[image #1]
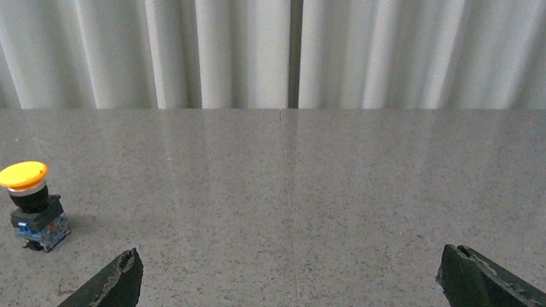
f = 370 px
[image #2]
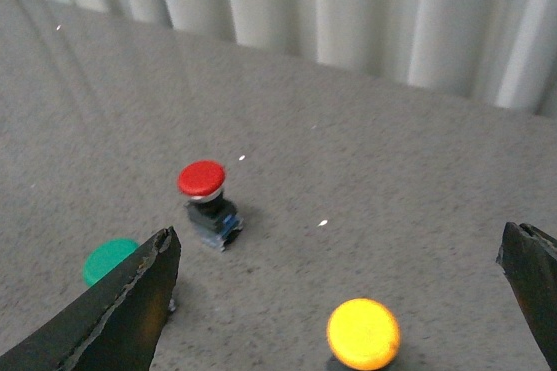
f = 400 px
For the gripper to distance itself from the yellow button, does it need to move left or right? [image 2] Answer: left
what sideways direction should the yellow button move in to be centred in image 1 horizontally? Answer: right
